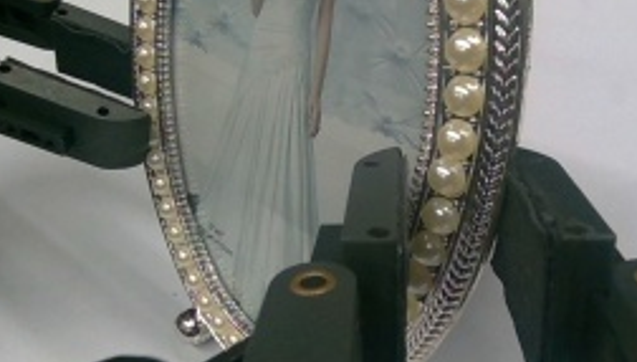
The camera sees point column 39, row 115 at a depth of 162 mm.
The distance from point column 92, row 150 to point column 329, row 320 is 124 mm.
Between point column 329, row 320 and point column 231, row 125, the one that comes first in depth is point column 329, row 320.
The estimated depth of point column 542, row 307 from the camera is 72 mm.
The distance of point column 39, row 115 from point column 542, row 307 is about 144 mm.
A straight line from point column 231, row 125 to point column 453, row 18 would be 90 mm long.
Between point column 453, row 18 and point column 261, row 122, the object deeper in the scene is point column 261, row 122.
